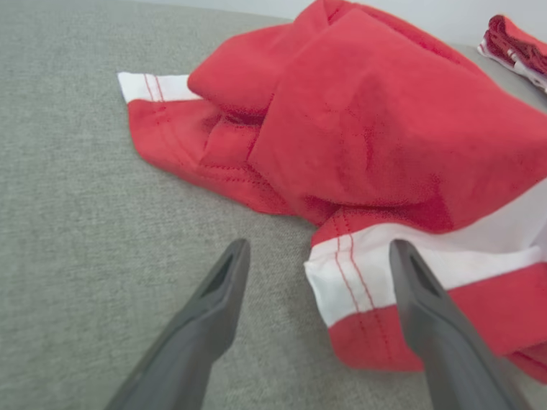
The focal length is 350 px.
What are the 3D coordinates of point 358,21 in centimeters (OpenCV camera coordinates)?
(3.3, -7.1, 13.3)

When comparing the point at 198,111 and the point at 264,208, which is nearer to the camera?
the point at 264,208

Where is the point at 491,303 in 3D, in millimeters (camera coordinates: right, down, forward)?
(65, 30, 96)

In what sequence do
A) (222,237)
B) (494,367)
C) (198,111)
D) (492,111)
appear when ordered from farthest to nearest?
1. (198,111)
2. (222,237)
3. (492,111)
4. (494,367)

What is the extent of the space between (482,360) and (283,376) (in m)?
0.064

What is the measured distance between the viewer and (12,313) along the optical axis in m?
0.105

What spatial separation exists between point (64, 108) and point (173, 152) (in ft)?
0.193

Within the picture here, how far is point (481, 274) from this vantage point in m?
0.100

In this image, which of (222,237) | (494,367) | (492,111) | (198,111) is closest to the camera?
(494,367)

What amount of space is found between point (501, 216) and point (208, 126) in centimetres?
12.1

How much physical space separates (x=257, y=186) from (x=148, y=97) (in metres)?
0.071

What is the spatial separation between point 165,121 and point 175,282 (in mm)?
78

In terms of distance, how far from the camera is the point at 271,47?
14.9 cm

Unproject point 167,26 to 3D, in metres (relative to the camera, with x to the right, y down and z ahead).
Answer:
(-0.071, -0.121, 0.246)

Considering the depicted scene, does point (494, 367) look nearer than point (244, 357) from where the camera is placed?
Yes

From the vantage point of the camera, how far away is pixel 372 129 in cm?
11.2

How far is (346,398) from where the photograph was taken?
0.346 ft

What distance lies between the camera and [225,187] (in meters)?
0.144

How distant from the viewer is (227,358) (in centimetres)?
10.7

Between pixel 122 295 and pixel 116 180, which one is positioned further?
pixel 116 180

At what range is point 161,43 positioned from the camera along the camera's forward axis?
228mm

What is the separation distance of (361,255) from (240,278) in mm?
42

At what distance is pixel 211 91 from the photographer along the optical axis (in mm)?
141
